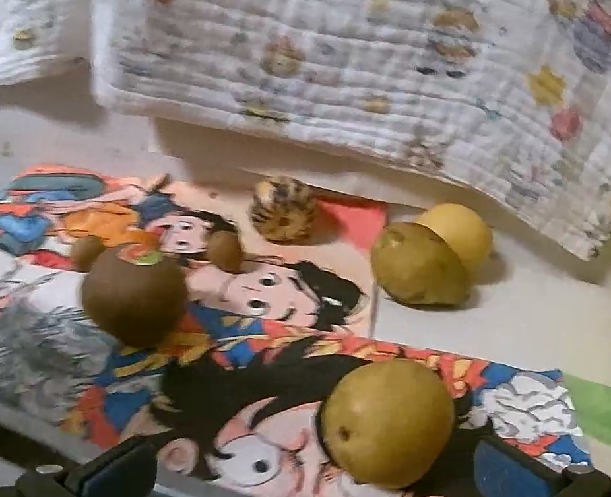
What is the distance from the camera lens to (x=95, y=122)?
43.8 centimetres

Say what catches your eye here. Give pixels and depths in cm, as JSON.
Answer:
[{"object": "yellow-green pear", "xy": [387, 423], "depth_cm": 17.8}]

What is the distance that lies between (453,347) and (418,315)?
3.6 centimetres

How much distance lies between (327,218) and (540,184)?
6.90 inches

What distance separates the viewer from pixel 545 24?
29.4 cm

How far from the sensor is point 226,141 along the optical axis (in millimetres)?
399

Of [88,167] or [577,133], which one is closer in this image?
[577,133]

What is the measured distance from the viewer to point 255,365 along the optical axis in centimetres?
26.3

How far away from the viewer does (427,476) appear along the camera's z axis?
206 millimetres

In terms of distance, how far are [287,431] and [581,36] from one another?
0.323 meters

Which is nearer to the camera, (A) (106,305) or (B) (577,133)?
(A) (106,305)

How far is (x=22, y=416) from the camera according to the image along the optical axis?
19.5 cm

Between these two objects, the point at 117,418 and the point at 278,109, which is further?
the point at 278,109

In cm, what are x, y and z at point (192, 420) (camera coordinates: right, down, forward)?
(-5.5, 8.2, 22.5)

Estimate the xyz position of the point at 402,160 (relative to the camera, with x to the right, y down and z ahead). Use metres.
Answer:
(0.073, -0.068, 0.368)

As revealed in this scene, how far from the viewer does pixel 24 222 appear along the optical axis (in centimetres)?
37.1

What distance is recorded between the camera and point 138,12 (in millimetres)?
313

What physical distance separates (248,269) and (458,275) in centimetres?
14.7
